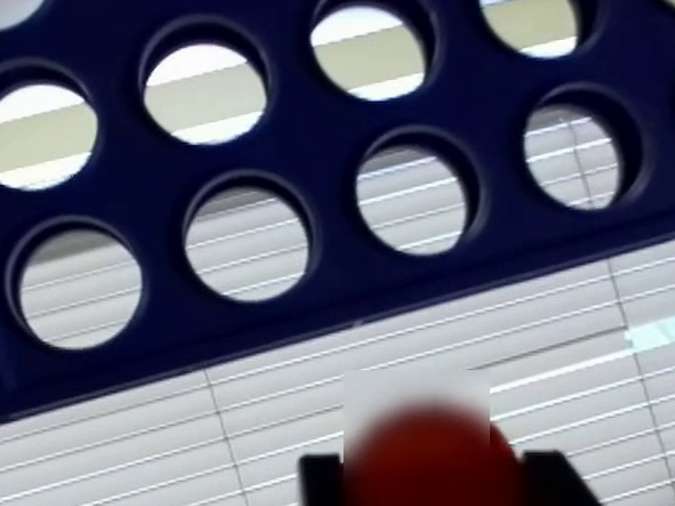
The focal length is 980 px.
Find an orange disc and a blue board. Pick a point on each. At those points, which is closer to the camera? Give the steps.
Orange disc: pixel (432, 489), depth ≈ 15.3 cm
Blue board: pixel (306, 144), depth ≈ 19.0 cm
Comparison: 15.3 < 19.0
Closer to the camera: orange disc
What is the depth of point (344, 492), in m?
0.153
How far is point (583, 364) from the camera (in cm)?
75.6
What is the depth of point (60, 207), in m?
0.186
